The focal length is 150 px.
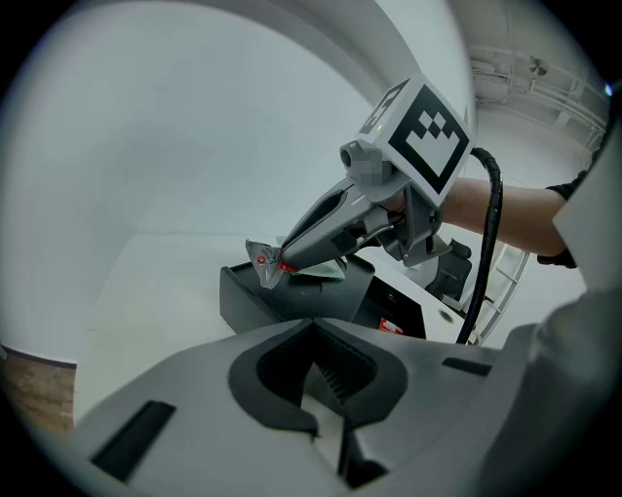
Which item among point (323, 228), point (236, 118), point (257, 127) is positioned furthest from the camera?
point (257, 127)

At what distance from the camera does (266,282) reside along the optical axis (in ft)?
0.451

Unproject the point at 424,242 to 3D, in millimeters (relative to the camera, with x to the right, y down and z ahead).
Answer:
(111, -6, 123)

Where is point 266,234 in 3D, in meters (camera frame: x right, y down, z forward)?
(-0.139, -0.044, 0.448)

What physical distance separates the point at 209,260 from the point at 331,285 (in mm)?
240

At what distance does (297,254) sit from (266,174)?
0.322 metres

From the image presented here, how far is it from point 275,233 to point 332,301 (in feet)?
1.127

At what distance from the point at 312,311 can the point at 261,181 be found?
0.348 meters

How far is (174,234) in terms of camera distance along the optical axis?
0.926 ft

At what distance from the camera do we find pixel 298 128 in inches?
13.07

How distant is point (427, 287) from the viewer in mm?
1411

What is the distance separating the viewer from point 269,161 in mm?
342

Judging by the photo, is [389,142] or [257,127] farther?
[257,127]

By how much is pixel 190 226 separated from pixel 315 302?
0.355 m

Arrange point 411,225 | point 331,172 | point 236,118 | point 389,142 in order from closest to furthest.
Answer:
point 389,142
point 411,225
point 236,118
point 331,172

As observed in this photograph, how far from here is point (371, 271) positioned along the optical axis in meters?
0.284

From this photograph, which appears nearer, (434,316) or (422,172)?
(422,172)

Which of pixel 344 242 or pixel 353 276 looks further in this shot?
pixel 353 276

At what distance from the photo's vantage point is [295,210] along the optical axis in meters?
0.467

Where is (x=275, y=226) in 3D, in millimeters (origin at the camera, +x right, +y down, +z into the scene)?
(-112, -69, 454)

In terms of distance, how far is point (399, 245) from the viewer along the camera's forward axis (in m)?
0.131

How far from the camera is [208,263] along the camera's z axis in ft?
0.824

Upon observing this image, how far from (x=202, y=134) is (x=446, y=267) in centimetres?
202.7
